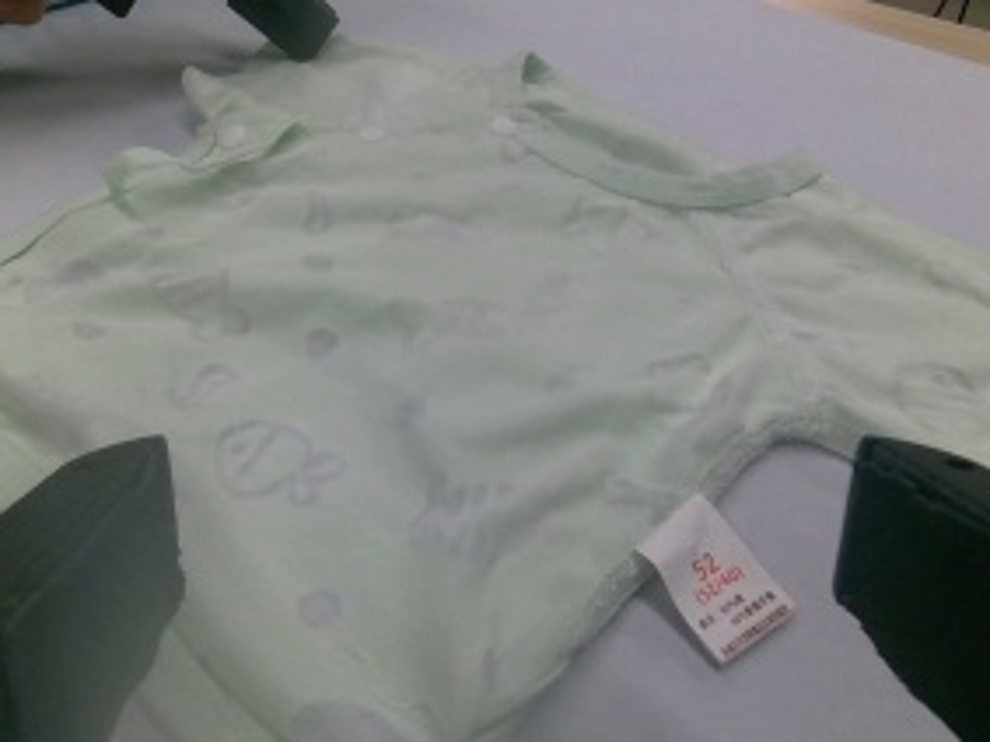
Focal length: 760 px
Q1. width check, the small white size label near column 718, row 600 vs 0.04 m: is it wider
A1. Nope

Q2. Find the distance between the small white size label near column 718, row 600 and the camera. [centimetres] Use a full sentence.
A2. Relative to the camera, the small white size label near column 718, row 600 sits at a depth of 14.3 cm.

